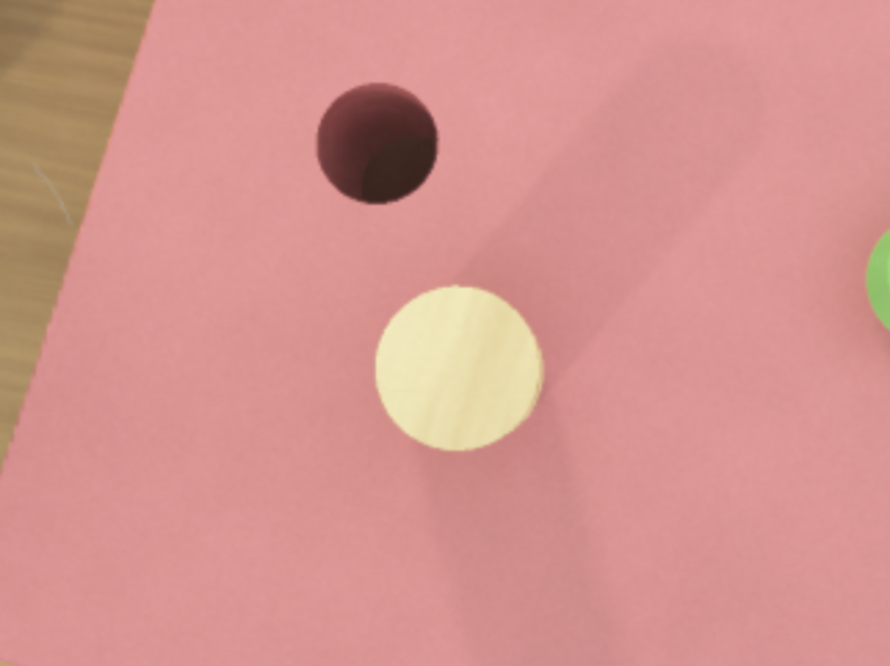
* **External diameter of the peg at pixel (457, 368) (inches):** 0.8
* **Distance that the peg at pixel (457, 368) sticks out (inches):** 1.4
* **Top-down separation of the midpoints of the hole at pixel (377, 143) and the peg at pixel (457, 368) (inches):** 1.4
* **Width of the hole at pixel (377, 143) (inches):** 0.7
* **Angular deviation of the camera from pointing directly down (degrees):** 4
